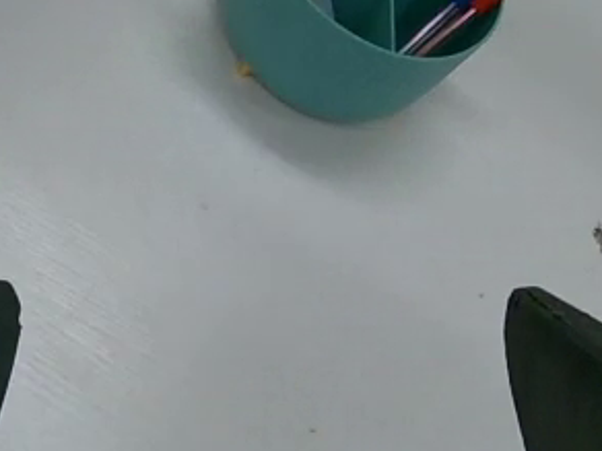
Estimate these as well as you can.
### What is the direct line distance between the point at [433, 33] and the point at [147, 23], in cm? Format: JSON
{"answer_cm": 15.9}

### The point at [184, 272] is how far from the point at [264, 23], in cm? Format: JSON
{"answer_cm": 13.9}

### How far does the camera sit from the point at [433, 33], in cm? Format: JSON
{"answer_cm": 43.5}

